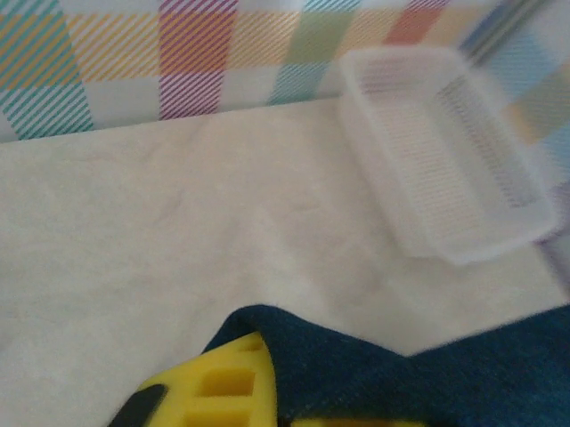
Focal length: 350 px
Prompt: Give the depth of the white basket near (383, 160) relative to the camera. (in m)
Response: Maybe 0.477 m.

Prompt: Which is at a greater distance from the camera, pixel (465, 157) or pixel (187, 223)?
Response: It's pixel (465, 157).

Prompt: Please determine how far apart pixel (291, 86) and the white basket near (383, 160) are. (in m)
Response: Just about 0.202 m.

Prompt: What is the depth value of pixel (369, 77) (m)?
Response: Close to 0.585 m.

Prompt: farther from camera: pixel (71, 14) or pixel (291, 86)?
Response: I'd go with pixel (291, 86).

Prompt: How far does pixel (187, 223) sit from pixel (408, 211) (m)?
Response: About 0.288 m.

Prompt: Depth estimate for pixel (149, 349), please. (in m)
Response: Looks like 0.379 m.

Prompt: How far from the camera would you say pixel (408, 211) is (m)?
Response: It's roughly 0.459 m from the lens.

